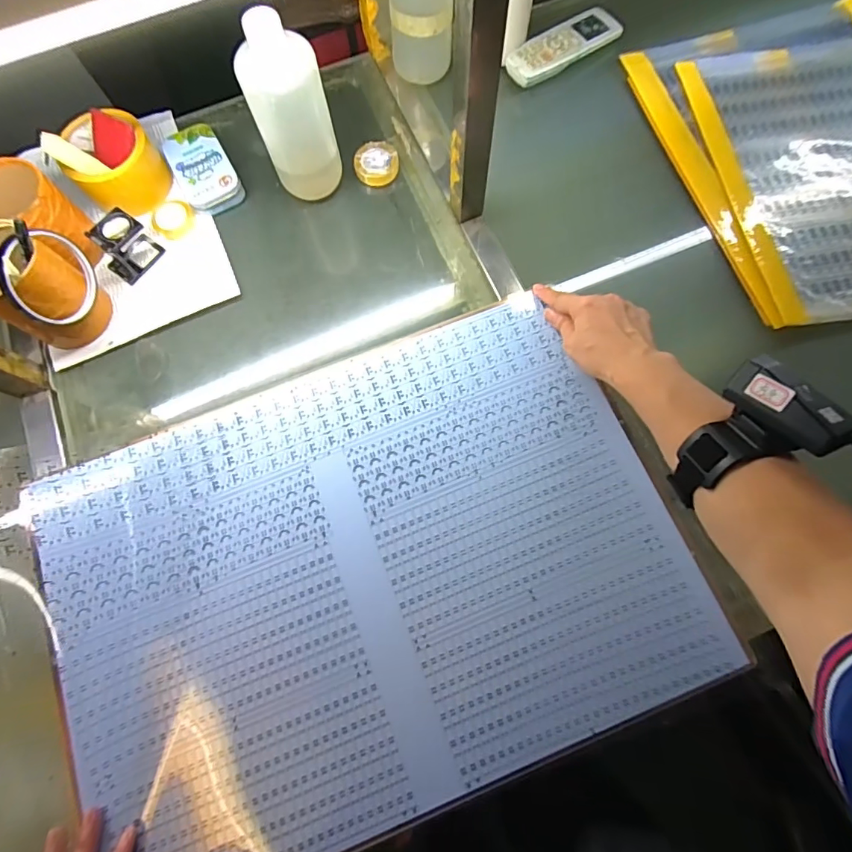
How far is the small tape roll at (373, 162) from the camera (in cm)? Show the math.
Edge pixels: (376, 141), (376, 188)
Actual span ≈ 5.6 cm
Apparent span = 188 - 141 = 47 px
Focal length ≈ 460 px
Depth = focal length · actual span / apparent span = 460 · 5.6 / 47 = 54.8 cm
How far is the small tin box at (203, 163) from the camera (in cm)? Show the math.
Edge pixels: (180, 129), (224, 211)
Actual span ≈ 11.0 cm
Apparent span = √((224 - 180)² + (211 - 129)²) = 93 px
Depth = focal length · actual span / apparent span = 460 · 11.0 / 93 = 54.4 cm
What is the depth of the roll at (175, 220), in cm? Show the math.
Edge pixels: (150, 218), (195, 218)
Actual span ≈ 5.2 cm
Apparent span = 195 - 150 = 45 px
Depth = focal length · actual span / apparent span = 460 · 5.2 / 45 = 53.2 cm
